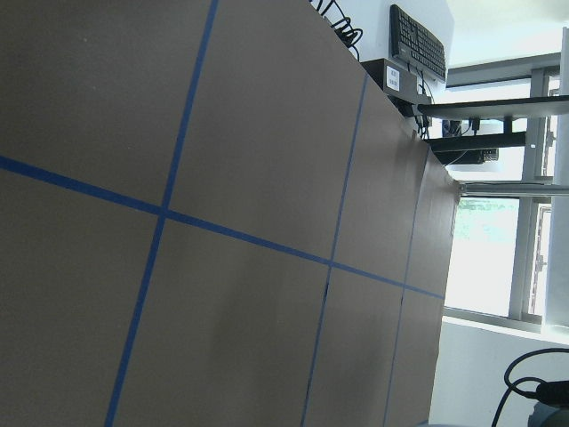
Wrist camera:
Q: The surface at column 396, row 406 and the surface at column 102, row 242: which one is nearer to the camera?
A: The surface at column 102, row 242.
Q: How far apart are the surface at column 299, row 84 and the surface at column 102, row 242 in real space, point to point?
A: Roughly 40.0 cm.
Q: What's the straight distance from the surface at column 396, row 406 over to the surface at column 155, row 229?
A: Roughly 90.5 cm.
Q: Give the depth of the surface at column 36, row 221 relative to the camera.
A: Roughly 36.2 cm.
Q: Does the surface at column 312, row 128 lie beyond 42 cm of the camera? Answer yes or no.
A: Yes.
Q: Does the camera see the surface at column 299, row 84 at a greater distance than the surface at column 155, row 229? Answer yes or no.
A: Yes.
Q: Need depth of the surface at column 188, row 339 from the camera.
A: Roughly 50.7 cm.
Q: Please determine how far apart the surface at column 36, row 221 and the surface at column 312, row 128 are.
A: Roughly 45.4 cm.
